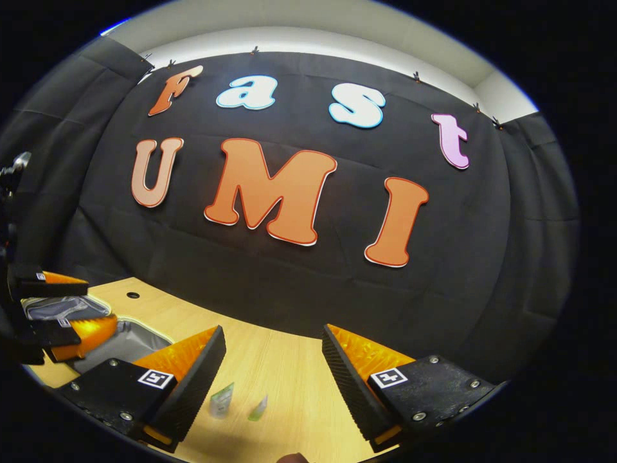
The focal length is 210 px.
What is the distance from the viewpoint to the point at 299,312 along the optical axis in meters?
0.663

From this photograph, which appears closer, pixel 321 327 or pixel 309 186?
pixel 309 186

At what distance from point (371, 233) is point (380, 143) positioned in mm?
332

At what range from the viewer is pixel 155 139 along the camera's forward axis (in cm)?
60.7

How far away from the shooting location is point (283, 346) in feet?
1.942

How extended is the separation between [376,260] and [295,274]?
262 millimetres

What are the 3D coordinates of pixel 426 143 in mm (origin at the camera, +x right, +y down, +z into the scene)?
(439, -353, 588)

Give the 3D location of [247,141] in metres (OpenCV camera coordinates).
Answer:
(-0.186, -0.336, 0.600)

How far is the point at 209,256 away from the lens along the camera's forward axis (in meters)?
0.643

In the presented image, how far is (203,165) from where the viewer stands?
610 mm

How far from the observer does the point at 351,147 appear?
601mm

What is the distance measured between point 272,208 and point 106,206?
33.27 inches

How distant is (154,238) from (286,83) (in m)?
0.856

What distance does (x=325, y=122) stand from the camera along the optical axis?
597 mm

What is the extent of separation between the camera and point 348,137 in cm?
59.9

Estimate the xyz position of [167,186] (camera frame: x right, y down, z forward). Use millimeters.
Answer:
(-505, -194, 613)

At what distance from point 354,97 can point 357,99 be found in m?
0.017

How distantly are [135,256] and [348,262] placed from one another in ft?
2.815

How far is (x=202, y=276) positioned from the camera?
2.148ft
